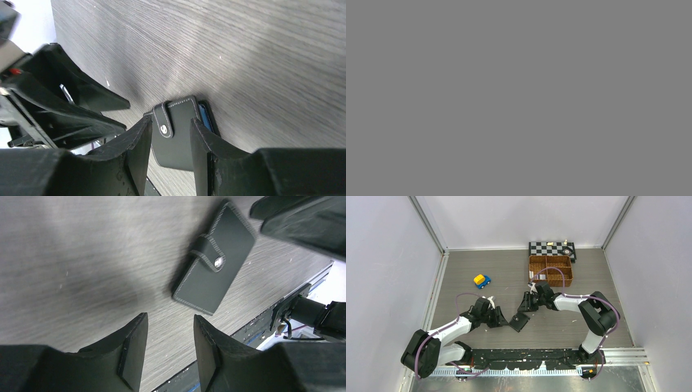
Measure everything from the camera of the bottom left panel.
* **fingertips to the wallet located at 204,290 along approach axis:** 39 millimetres
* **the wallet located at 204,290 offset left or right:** right 36 millimetres
